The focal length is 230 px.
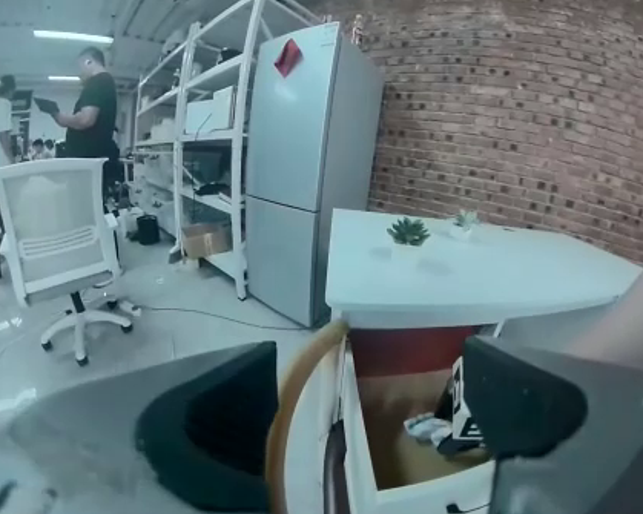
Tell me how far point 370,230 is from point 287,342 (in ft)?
3.025

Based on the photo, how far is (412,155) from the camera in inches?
50.07

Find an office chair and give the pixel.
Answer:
[56,232]

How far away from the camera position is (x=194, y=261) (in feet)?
6.709

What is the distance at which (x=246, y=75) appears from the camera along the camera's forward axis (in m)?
1.058

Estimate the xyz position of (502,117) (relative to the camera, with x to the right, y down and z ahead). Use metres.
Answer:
(0.968, -0.745, 0.872)

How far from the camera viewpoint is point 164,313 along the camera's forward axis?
1394 mm

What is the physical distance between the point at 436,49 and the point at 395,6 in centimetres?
48.7

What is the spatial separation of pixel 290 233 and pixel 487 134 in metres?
1.223

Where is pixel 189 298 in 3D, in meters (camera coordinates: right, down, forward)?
(-0.914, 0.301, 1.569)

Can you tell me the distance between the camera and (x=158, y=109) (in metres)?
2.300

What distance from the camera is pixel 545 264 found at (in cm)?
46.0

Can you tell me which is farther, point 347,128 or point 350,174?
point 350,174

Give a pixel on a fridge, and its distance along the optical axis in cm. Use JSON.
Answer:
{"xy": [307, 164], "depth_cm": 101.7}

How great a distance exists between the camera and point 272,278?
141.9 cm

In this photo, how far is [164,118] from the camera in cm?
203.8

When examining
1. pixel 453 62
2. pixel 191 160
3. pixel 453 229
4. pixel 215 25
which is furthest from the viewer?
pixel 191 160

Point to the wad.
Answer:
(430, 434)

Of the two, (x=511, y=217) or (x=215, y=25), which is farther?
(x=215, y=25)

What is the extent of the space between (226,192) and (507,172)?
5.677 feet
